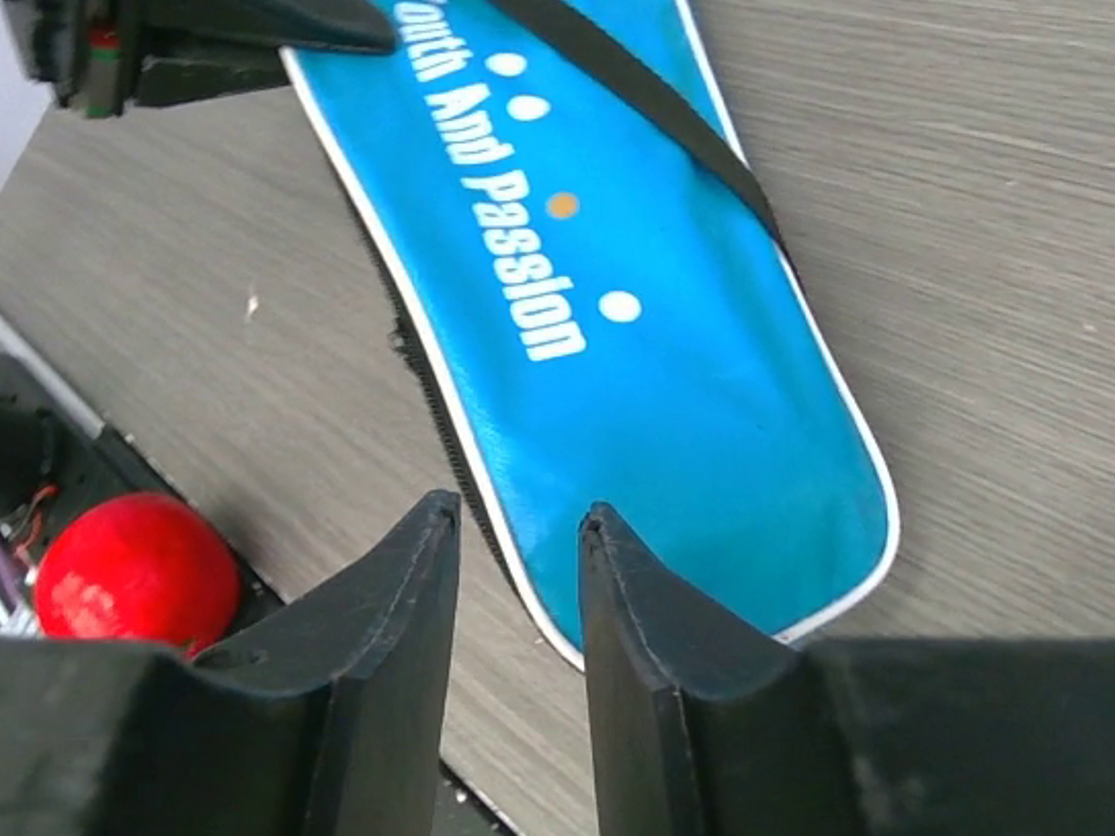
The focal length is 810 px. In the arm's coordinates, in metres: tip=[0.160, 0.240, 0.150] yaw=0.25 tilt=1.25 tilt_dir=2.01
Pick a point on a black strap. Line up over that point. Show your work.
Black strap: pixel (579, 42)
Spot straight below the gripper: (731, 594)
Error right in the image: about -0.015 m
Error up in the image: about 0.173 m
Image right, in the arm's axes = (cos(yaw), sin(yaw)) = (cos(0.25), sin(0.25)) = (0.969, 0.247)
Image up, in the arm's axes = (-sin(yaw), cos(yaw)) = (-0.247, 0.969)
Move = error right * image right + error up * image up = -0.015 * (0.969, 0.247) + 0.173 * (-0.247, 0.969) = (-0.057, 0.164) m
New position = tip + move = (0.160, 0.240) + (-0.057, 0.164) = (0.103, 0.404) m
Distance to move = sqrt((-0.057)^2 + 0.164^2) = 0.174 m
Lined up before the move (within 0.02 m)? 0.174 >= 0.02, so no
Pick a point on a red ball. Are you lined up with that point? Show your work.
Red ball: pixel (138, 570)
Spot straight below the gripper: (731, 594)
Error right in the image: about -0.215 m
Error up in the image: about 0.015 m
Image right, in the arm's axes = (cos(yaw), sin(yaw)) = (cos(0.25), sin(0.25)) = (0.969, 0.247)
Image up, in the arm's axes = (-sin(yaw), cos(yaw)) = (-0.247, 0.969)
Move = error right * image right + error up * image up = -0.215 * (0.969, 0.247) + 0.015 * (-0.247, 0.969) = (-0.212, -0.039) m
New position = tip + move = (0.160, 0.240) + (-0.212, -0.039) = (-0.052, 0.201) m
Distance to move = sqrt((-0.212)^2 + (-0.039)^2) = 0.216 m
Lined up (within 0.02 m)? 0.216 >= 0.02, so no
